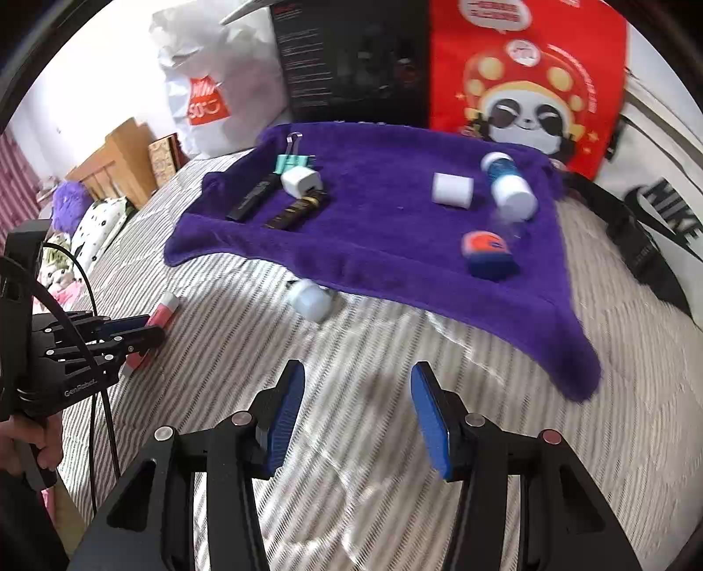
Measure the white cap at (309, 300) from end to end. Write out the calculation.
Real size ≈ 3.3 cm
Edges: (287, 289), (331, 311)
Apparent size = √((331 − 287)² + (311 − 289)²) = 49 px
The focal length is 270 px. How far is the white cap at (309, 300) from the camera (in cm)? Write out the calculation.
Distance = focal length × real size ÷ apparent size = 270 × 3.3 ÷ 49 = 18.2 cm
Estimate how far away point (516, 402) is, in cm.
13.6
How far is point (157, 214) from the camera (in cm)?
31.3
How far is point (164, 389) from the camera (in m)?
0.16
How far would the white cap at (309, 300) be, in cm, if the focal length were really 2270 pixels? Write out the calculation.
Distance = focal length × real size ÷ apparent size = 2270 × 3.3 ÷ 49 = 152.9 cm
